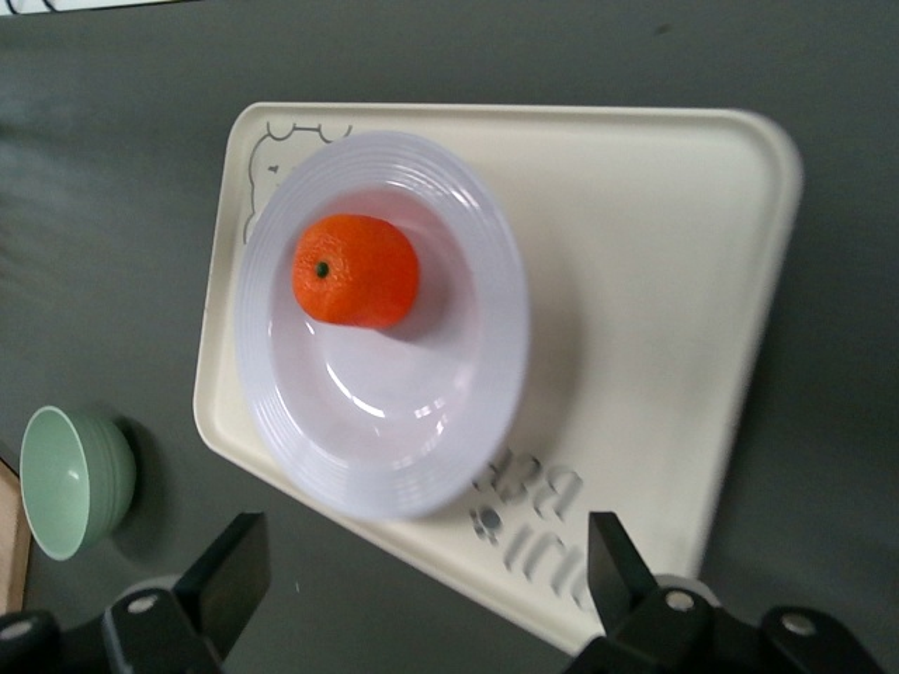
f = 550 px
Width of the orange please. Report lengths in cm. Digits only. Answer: 7.0
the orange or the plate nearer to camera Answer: orange
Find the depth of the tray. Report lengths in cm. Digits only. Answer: 25.9
